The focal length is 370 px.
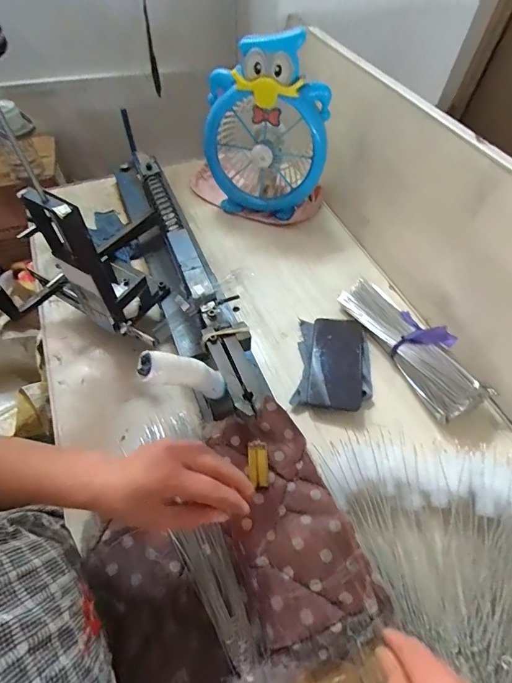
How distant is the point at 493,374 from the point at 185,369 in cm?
46.4

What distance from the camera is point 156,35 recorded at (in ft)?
2.42

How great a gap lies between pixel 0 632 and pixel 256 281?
0.56 meters

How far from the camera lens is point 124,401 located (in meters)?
0.55

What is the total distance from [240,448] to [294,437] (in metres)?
0.07

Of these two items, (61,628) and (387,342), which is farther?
(387,342)

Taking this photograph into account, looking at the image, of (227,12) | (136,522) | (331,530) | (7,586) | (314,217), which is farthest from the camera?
(227,12)

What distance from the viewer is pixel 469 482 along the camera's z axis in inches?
17.61

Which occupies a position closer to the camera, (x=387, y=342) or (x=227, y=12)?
(x=387, y=342)

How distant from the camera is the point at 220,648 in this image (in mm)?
369

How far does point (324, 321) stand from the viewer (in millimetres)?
616

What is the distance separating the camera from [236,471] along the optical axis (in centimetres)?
34.1

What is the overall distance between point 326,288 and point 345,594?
47.3 centimetres

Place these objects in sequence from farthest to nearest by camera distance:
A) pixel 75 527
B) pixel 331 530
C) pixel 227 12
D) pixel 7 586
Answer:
pixel 227 12 > pixel 75 527 > pixel 331 530 > pixel 7 586

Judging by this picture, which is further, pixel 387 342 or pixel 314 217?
pixel 314 217

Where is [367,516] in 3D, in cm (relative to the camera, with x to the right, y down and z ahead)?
(13.5, 21.2, 44.2)

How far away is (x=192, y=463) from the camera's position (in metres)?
0.32

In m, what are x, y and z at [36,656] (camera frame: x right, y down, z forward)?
(-0.137, 0.197, 0.229)

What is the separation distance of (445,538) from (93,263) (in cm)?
59.3

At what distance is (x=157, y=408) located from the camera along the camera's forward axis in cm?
54.7

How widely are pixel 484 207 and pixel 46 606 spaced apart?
638mm

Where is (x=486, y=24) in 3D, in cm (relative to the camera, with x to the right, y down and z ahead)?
(73.6, -101.3, 116.9)

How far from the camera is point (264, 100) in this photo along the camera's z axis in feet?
1.97
